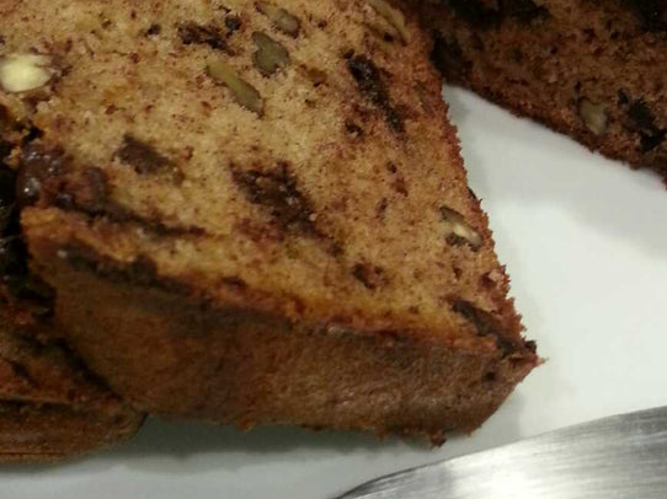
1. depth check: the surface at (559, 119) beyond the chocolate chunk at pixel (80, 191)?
Yes
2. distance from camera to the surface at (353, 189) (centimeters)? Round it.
29 centimeters
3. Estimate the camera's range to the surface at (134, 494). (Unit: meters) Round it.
0.27 meters
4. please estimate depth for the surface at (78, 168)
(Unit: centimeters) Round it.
26 centimeters
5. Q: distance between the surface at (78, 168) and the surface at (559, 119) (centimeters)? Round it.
12 centimeters
